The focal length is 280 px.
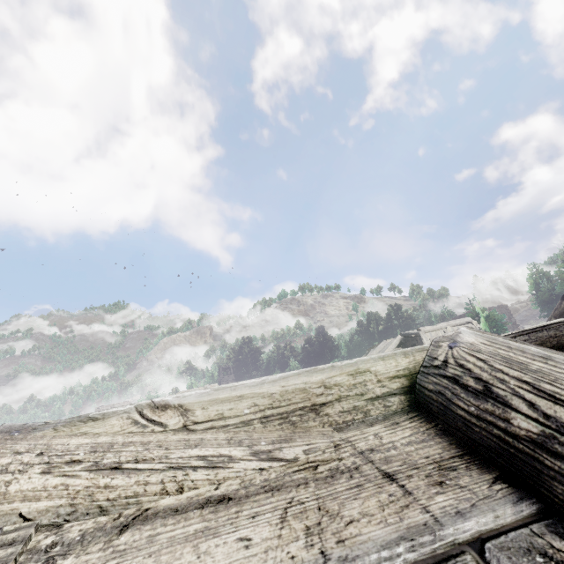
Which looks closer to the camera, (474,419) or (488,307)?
(474,419)

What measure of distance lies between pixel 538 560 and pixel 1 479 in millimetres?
1614

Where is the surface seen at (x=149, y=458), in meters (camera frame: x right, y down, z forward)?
(-0.49, 0.66, 1.05)

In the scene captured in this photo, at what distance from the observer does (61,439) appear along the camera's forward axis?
43.3 inches

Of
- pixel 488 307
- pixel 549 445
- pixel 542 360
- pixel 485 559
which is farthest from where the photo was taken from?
pixel 488 307

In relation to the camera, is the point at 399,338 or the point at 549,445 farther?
the point at 399,338

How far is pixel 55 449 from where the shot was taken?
3.44ft

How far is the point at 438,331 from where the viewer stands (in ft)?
68.0

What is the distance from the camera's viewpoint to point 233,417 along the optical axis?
122cm

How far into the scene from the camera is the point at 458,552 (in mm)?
719

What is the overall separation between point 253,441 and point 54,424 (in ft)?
2.71

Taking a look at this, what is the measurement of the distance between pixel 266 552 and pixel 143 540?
1.28 feet

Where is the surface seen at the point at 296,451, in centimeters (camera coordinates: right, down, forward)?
(6, 67, 111)

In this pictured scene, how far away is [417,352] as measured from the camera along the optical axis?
1443 mm

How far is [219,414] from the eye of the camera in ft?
4.00

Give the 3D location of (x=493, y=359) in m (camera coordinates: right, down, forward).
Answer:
(0.79, 0.29, 1.05)

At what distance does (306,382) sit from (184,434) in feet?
1.83

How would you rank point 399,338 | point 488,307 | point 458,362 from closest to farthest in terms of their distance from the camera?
point 458,362 → point 399,338 → point 488,307

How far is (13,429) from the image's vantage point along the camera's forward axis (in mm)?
1153

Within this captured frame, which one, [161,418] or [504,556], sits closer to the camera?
[504,556]

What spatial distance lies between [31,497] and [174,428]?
1.55 ft

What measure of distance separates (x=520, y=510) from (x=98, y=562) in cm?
121

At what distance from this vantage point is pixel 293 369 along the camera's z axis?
74.3 metres
